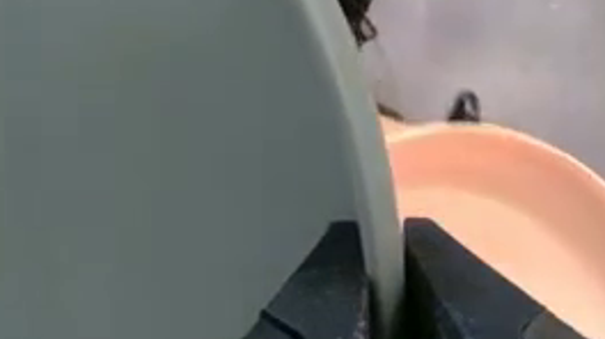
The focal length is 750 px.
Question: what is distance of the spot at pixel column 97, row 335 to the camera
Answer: 6.1in.

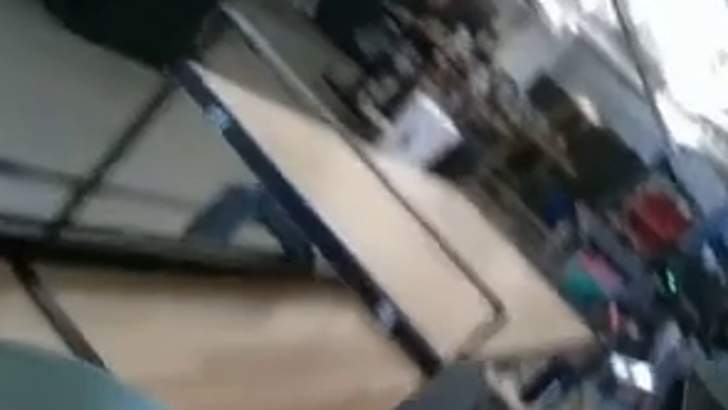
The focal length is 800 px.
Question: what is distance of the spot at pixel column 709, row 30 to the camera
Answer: 179.7in.

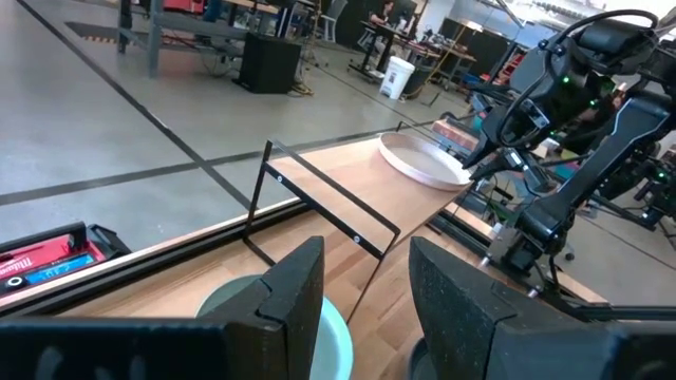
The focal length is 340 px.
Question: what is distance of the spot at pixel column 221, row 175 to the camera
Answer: 88.5in.

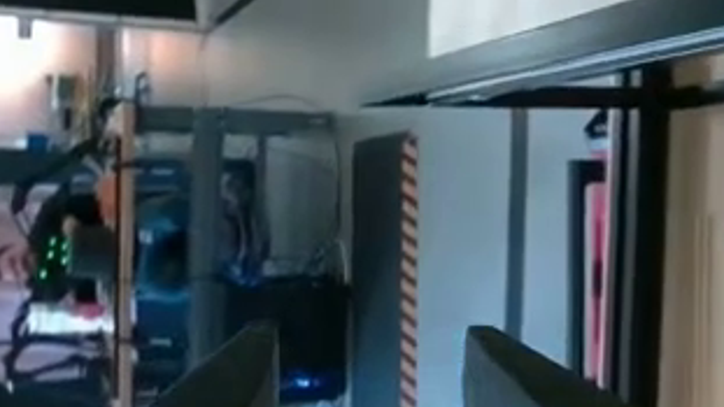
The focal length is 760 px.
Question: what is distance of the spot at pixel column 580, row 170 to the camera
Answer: 42.6in.

